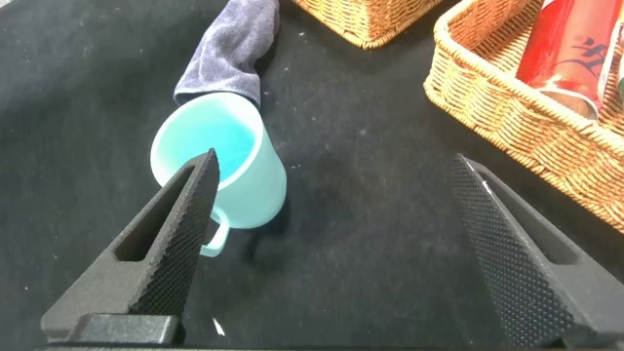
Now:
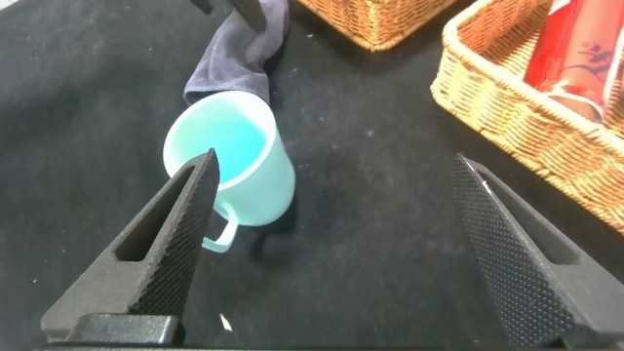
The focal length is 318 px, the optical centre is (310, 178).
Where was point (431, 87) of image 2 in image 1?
[424, 84]
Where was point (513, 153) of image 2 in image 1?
[507, 150]
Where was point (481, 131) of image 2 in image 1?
[475, 128]
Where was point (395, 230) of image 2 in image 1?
[389, 230]
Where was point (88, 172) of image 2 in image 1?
[79, 176]
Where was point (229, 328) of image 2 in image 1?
[222, 332]
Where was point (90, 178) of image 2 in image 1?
[81, 183]
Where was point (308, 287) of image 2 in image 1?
[301, 289]
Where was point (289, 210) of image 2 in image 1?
[281, 212]
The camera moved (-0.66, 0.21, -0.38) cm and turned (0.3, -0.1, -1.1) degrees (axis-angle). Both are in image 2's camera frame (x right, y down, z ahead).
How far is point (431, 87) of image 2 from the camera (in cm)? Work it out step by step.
In image 1: (424, 84)
Lens distortion: small
Corrected for the turn = (424, 84) rotated by (-0.3, 0.1, 1.1) degrees = (426, 88)
Parallax in x = 426 − 431 = -5 px, too small to triangulate
Depth ≈ 31.0 cm
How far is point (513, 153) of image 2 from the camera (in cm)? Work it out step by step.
In image 1: (507, 150)
Lens distortion: small
Corrected for the turn = (507, 150) rotated by (-0.3, 0.1, 1.1) degrees = (508, 155)
Parallax in x = 508 − 513 = -5 px, too small to triangulate
Depth ≈ 26.4 cm
